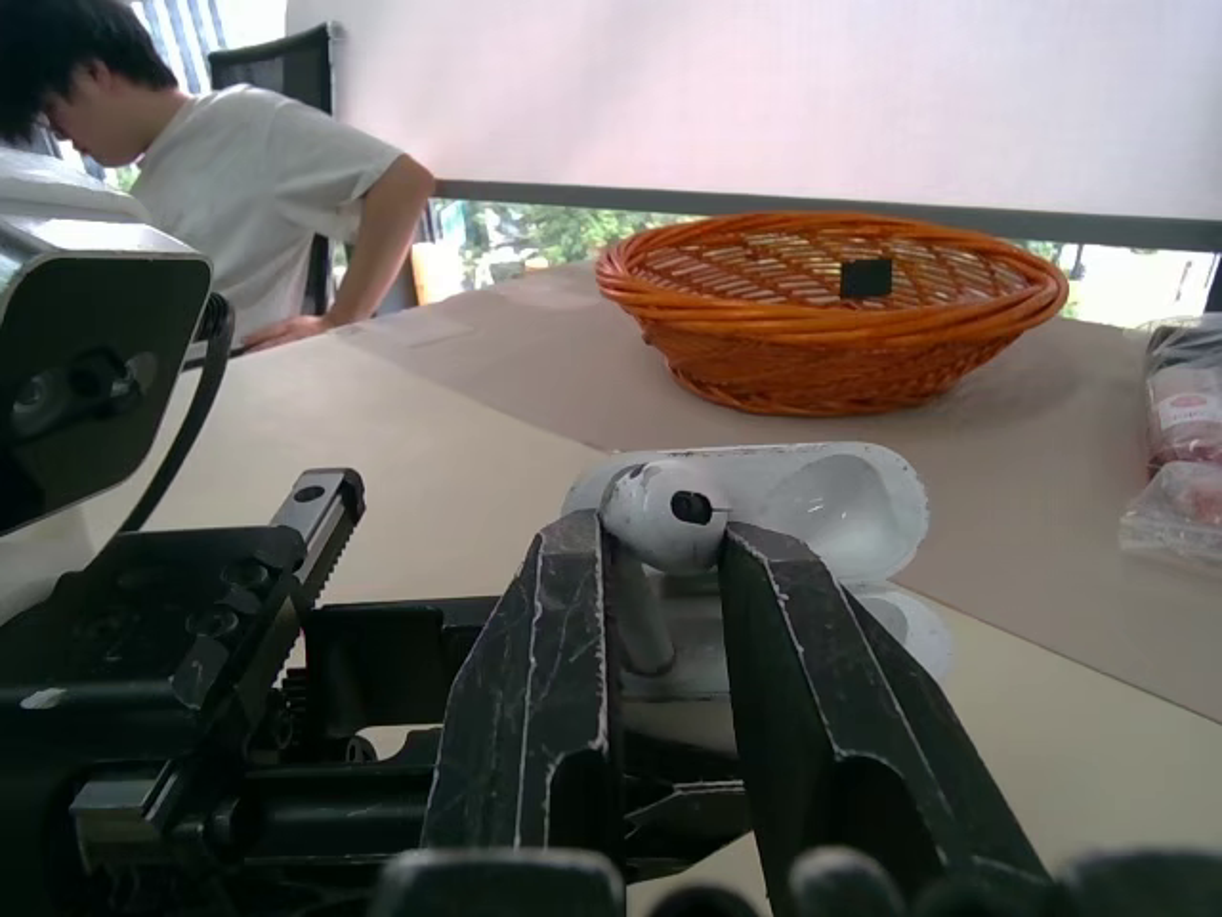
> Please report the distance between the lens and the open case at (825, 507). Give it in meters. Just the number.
0.108
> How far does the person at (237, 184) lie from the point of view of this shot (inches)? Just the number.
42.6
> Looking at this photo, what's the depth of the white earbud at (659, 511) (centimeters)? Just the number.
9.6
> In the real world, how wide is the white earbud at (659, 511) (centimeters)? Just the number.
1.7
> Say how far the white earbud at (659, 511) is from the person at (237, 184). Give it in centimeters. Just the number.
120.8
